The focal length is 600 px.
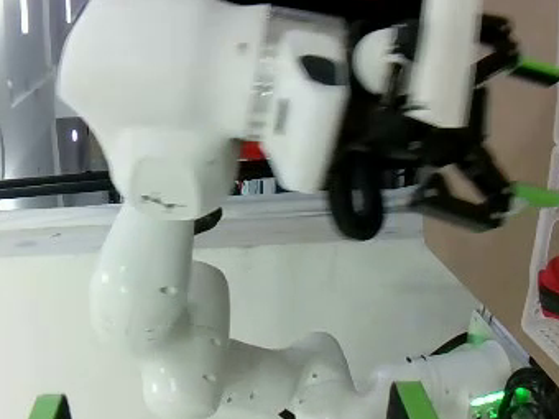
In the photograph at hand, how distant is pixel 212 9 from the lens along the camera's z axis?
34.7cm

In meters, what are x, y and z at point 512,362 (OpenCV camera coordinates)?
(0.419, 0.267, 0.989)

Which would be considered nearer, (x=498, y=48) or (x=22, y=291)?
(x=498, y=48)

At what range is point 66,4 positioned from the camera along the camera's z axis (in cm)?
527.9

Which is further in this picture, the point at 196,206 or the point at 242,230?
the point at 242,230

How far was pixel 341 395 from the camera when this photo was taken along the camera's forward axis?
91.6 centimetres

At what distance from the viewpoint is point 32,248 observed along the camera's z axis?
188.3 centimetres

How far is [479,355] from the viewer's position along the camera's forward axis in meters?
1.01

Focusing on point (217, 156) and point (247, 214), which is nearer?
point (217, 156)

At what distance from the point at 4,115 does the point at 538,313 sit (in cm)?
407.0

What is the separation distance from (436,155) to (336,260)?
174.9 centimetres

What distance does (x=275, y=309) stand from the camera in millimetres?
2102

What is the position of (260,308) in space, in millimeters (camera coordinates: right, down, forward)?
(-65, 348, 2091)

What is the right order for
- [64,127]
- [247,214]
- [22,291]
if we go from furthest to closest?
[64,127] > [247,214] > [22,291]

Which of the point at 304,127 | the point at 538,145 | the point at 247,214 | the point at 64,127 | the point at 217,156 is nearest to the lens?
the point at 304,127

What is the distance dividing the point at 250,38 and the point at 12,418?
6.940ft

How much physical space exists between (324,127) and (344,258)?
1810 millimetres

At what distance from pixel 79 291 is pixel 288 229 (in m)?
0.77

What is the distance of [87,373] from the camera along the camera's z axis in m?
1.99

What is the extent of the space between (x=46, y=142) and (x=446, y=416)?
4895mm

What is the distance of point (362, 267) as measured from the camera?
6.926ft

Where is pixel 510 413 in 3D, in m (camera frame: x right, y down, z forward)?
(0.396, 0.338, 0.920)

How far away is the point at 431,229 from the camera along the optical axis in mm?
1026
